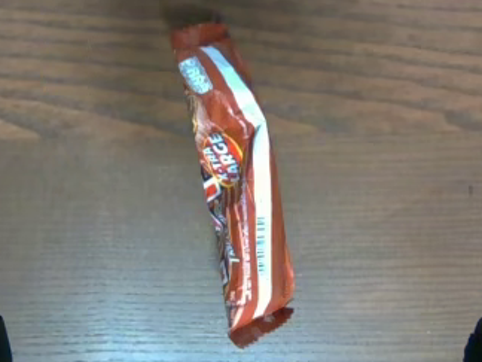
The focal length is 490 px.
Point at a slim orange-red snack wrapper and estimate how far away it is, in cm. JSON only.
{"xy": [232, 137], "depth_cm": 25.8}
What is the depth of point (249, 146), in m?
0.255
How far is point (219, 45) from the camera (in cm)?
25.9
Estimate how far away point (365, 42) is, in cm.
29.4
